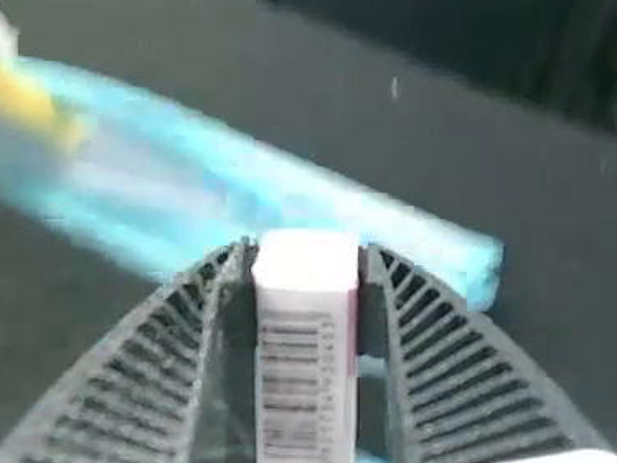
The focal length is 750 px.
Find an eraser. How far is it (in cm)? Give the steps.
Position in the image: (302, 358)
Endpoints: (256, 383), (357, 383)
Apparent span = 357 - 256 = 101 px
Physical span ≈ 1.7 cm
Distance = focal length · physical span / apparent span = 750 · 1.7 / 101 = 12.6 cm
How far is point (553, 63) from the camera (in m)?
0.706
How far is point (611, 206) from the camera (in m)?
0.389
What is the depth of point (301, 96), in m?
0.455
